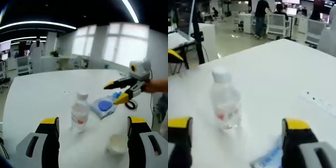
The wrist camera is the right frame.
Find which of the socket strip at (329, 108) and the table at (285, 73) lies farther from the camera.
table

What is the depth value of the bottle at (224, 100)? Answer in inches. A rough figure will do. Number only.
8

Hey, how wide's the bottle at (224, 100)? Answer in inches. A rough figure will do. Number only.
2

